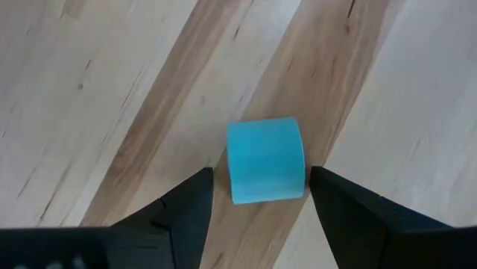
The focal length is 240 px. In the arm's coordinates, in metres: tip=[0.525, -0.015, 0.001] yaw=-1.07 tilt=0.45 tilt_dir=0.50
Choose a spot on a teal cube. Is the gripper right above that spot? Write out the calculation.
Teal cube: at (266, 160)
Spot straight below the gripper: (266, 176)
Offset right in the image ~ -0.001 m
Offset up in the image ~ 0.007 m
Image right, in the arm's axes = (cos(yaw), sin(yaw)) = (cos(-1.07), sin(-1.07)) = (0.480, -0.877)
Image up, in the arm's axes = (-sin(yaw), cos(yaw)) = (0.877, 0.480)
Move = offset right * image right + offset up * image up = -0.001 * (0.480, -0.877) + 0.007 * (0.877, 0.480) = (0.006, 0.004) m
Goal = tip + move = (0.525, -0.015) + (0.006, 0.004) = (0.531, -0.011) m
Distance to move = sqrt(0.006**2 + 0.004**2) = 0.007 m
Lined up (within 0.02 m)? 0.007 < 0.02, so yes
